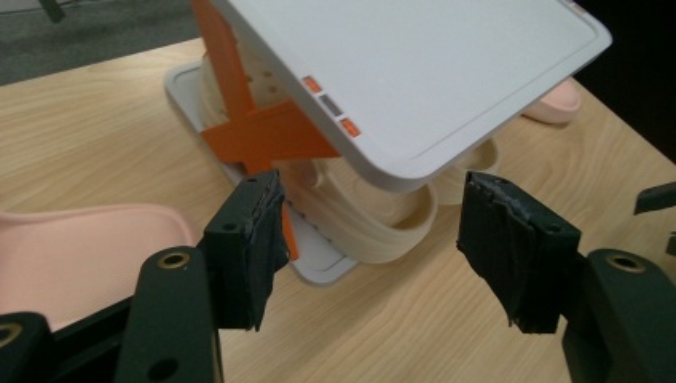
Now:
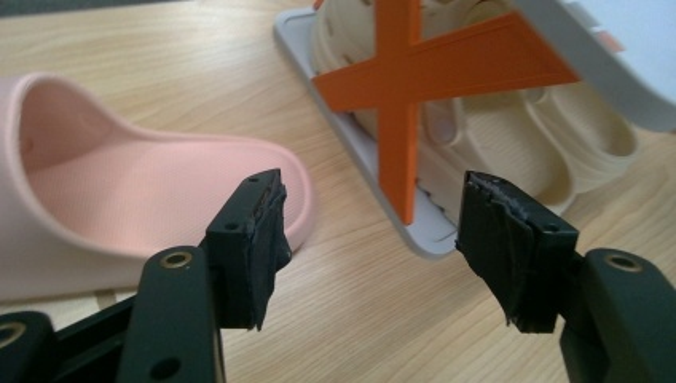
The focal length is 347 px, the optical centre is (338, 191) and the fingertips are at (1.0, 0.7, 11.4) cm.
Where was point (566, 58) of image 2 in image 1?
[328, 138]
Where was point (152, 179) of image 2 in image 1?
[35, 259]
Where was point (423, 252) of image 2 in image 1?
[313, 282]
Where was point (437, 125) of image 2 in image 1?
[302, 169]
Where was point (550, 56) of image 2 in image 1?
[322, 135]
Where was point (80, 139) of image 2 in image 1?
out of view
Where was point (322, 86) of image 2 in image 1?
[210, 139]
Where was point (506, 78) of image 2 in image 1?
[310, 147]
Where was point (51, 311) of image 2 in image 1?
out of view
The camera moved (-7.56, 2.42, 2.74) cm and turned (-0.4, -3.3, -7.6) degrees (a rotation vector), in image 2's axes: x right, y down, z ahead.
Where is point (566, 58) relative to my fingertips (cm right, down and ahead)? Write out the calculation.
In image 1: (328, 138)
Lens distortion: small
Without the rotation = (328, 138) rotated by (0.4, 3.3, 7.6) degrees = (355, 136)
Shift in x = 355 - 566 = -211 px
Pixels from centre = 355 - 338 = 17 px
Depth = (focal length * move right - pixels from centre * move ahead) / shift = (347 * (-7.56) - 17 * 2.74) / (-211) = (-2623.32 - 46.58) / (-211) = -2669.9 / (-211) = 12.7 cm
Right of the camera ~ 8.5 cm
Down from the camera ~ -4.9 cm
Offset = (right, down, depth) - fingertips = (8.5, -4.9, 12.7) - (1.0, 0.7, 11.4) = (7.5, -5.6, 1.3) cm
If I closed now, would that point be between the fingertips? no
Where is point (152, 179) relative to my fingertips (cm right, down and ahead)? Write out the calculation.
In image 1: (35, 259)
Lens distortion: small
Without the rotation = (35, 259) rotated by (0.4, 3.3, 7.6) degrees = (63, 216)
Shift in x = 63 - 152 = -89 px
Pixels from centre = 63 - 338 = -275 px
Depth = (focal length * move right - pixels from centre * move ahead) / shift = (347 * (-7.56) - (-275) * 2.74) / (-89) = (-2623.32 - (-753.5)) / (-89) = -1869.82 / (-89) = 21.0 cm
Right of the camera = (x - centre x) * depth / focal length = (152 - 338) * 21.0 / 347 = -11.3 cm
Down from the camera = (y - centre y) * depth / focal length = (179 - 191) * 21.0 / 347 = -0.7 cm
Offset = (right, down, depth) - fingertips = (-11.3, -0.7, 21.0) - (1.0, 0.7, 11.4) = (-12.3, -1.4, 9.6) cm
If I closed now, would that point be between the fingertips? no
